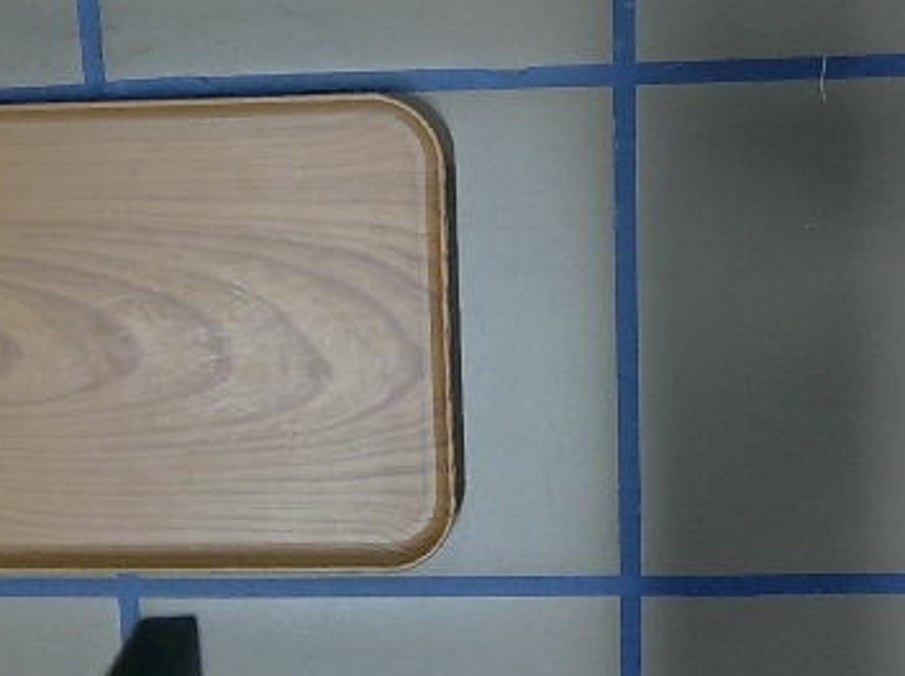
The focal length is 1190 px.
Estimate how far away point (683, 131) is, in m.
0.531
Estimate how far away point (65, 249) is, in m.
0.553
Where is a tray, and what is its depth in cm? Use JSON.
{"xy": [116, 336], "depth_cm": 55.6}
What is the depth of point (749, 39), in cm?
52.5
